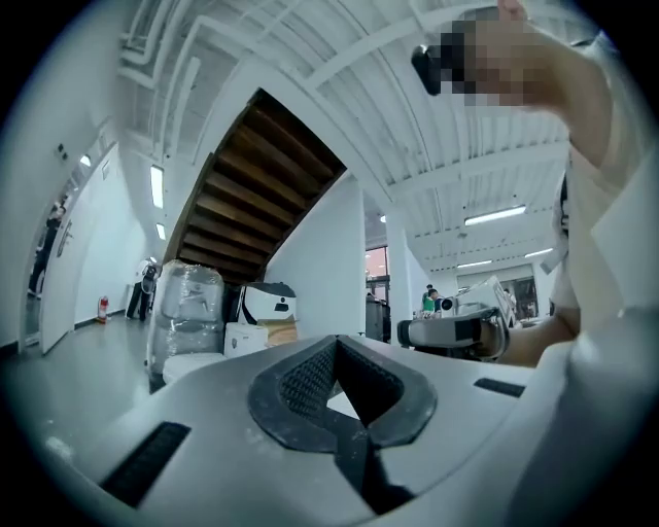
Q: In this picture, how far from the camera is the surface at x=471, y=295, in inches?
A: 7.0 inches
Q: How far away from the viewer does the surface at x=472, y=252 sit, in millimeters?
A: 3927 millimeters
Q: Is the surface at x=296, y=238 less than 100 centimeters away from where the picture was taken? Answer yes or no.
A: no
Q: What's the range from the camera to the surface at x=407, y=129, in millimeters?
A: 1216 millimeters
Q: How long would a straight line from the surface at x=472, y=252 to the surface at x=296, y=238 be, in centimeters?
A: 523.5 centimeters
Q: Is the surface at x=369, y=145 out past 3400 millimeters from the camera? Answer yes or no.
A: no
